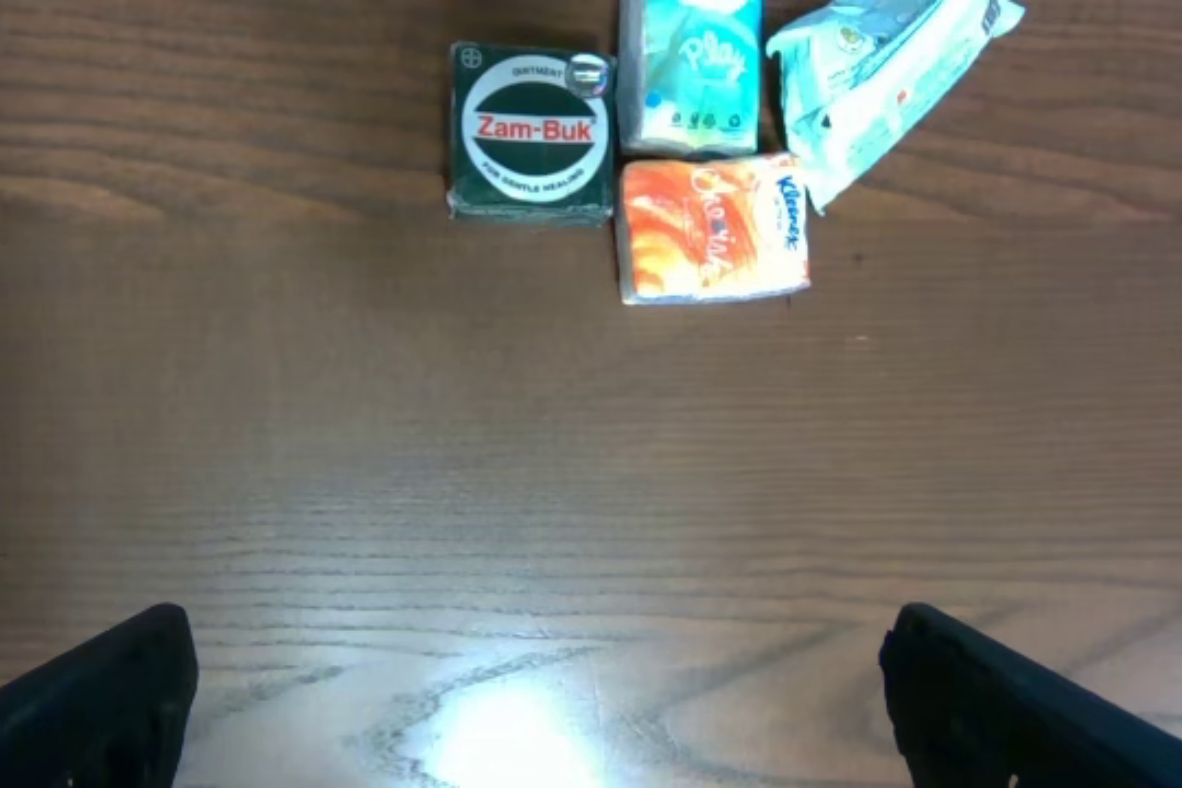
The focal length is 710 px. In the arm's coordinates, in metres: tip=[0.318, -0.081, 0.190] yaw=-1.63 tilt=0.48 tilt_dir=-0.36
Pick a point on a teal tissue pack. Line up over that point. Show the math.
Teal tissue pack: at (692, 40)
Spot straight below the gripper: (457, 476)
Error right in the image ≈ 0.084 m
Error up in the image ≈ 0.168 m
Image right, in the arm's axes = (cos(yaw), sin(yaw)) = (cos(-1.63), sin(-1.63)) = (-0.059, -0.998)
Image up, in the arm's axes = (-sin(yaw), cos(yaw)) = (0.998, -0.059)
Move = error right × image right + error up × image up = 0.084 × (-0.059, -0.998) + 0.168 × (0.998, -0.059) = (0.163, -0.094) m
Goal = tip + move = (0.318, -0.081) + (0.163, -0.094) = (0.481, -0.175) m
Length of the move = √(0.163² + (-0.094)²) = 0.188 m
Lined up before moving (within 0.02 m)? 0.188 ≥ 0.02, so no
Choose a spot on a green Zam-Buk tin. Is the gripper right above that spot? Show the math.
Green Zam-Buk tin: at (532, 106)
Spot straight below the gripper: (457, 476)
Error right in the image ≈ 0.026 m
Error up in the image ≈ 0.143 m
Image right, in the arm's axes = (cos(yaw), sin(yaw)) = (cos(-1.63), sin(-1.63)) = (-0.059, -0.998)
Image up, in the arm's axes = (-sin(yaw), cos(yaw)) = (0.998, -0.059)
Move = error right × image right + error up × image up = 0.026 × (-0.059, -0.998) + 0.143 × (0.998, -0.059) = (0.141, -0.034) m
Goal = tip + move = (0.318, -0.081) + (0.141, -0.034) = (0.459, -0.115) m
Length of the move = √(0.141² + (-0.034)²) = 0.145 m
Lined up (within 0.02 m)? 0.145 ≥ 0.02, so no
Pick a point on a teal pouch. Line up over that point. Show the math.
Teal pouch: at (876, 53)
Spot straight below the gripper: (457, 476)
Error right in the image ≈ 0.154 m
Error up in the image ≈ 0.164 m
Image right, in the arm's axes = (cos(yaw), sin(yaw)) = (cos(-1.63), sin(-1.63)) = (-0.059, -0.998)
Image up, in the arm's axes = (-sin(yaw), cos(yaw)) = (0.998, -0.059)
Move = error right × image right + error up × image up = 0.154 × (-0.059, -0.998) + 0.164 × (0.998, -0.059) = (0.155, -0.163) m
Goal = tip + move = (0.318, -0.081) + (0.155, -0.163) = (0.473, -0.244) m
Length of the move = √(0.155² + (-0.163)²) = 0.225 m
Lined up before moving (within 0.02 m)? 0.225 ≥ 0.02, so no
